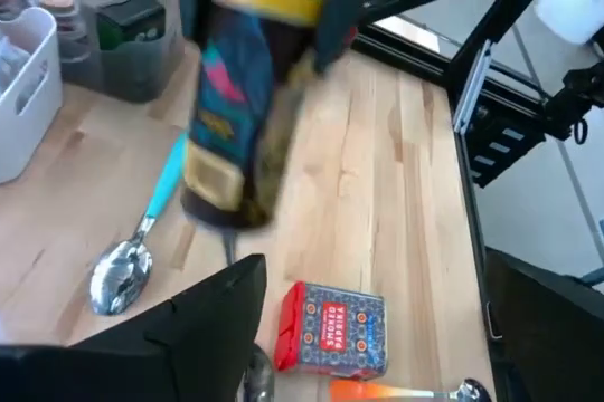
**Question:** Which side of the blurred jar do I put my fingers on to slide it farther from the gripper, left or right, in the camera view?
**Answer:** right

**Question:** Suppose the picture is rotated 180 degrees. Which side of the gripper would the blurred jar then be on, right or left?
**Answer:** right

